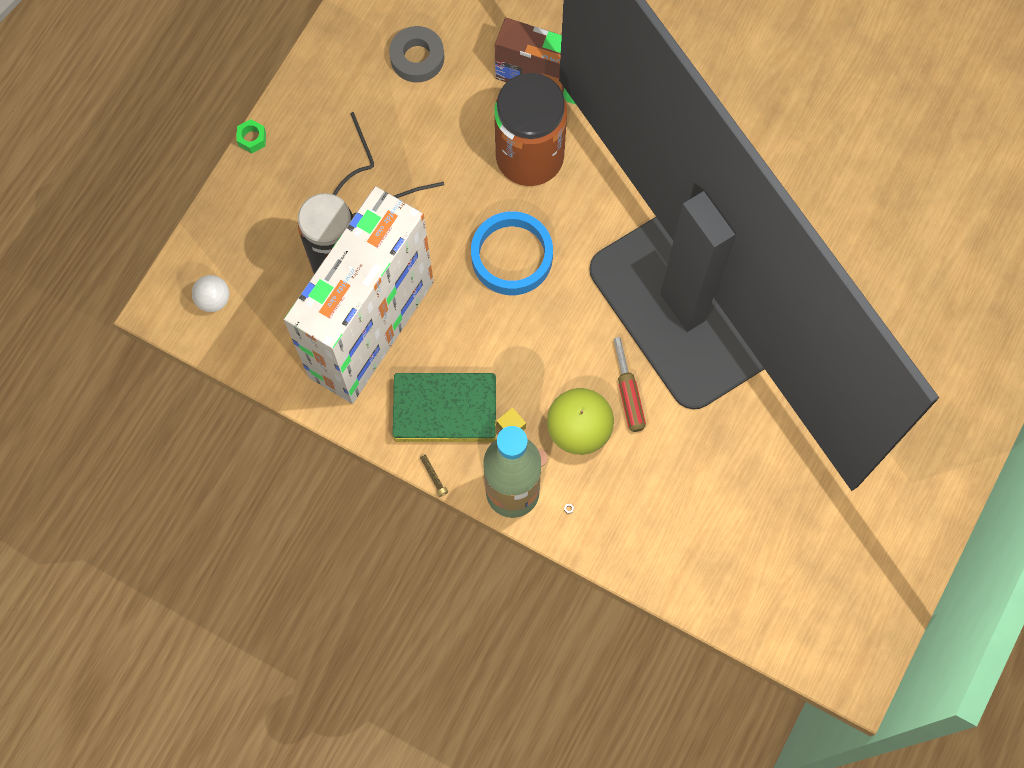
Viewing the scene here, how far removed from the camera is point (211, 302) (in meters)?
1.856

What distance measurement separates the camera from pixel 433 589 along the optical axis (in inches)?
100.30

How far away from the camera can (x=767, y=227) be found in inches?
60.14

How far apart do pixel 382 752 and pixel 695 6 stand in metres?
1.201

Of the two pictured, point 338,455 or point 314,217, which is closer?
point 314,217

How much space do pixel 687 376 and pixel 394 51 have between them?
52.7 cm

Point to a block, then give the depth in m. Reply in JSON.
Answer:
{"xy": [511, 420], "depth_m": 1.828}

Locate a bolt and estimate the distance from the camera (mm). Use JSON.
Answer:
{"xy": [434, 476], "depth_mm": 1826}

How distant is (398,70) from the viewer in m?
1.958

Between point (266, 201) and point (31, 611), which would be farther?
point (31, 611)

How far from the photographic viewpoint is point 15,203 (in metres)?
2.730

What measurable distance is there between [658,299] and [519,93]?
0.285 meters

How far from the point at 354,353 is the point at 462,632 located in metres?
0.893

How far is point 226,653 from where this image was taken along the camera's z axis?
8.271ft

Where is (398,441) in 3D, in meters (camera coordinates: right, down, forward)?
(-0.128, 0.065, 1.842)

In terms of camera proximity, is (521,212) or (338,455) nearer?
(521,212)

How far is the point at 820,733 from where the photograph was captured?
2.167 meters

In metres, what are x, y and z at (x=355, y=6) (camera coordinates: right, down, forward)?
(-0.191, -0.461, 1.999)

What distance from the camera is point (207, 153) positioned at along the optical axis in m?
2.754
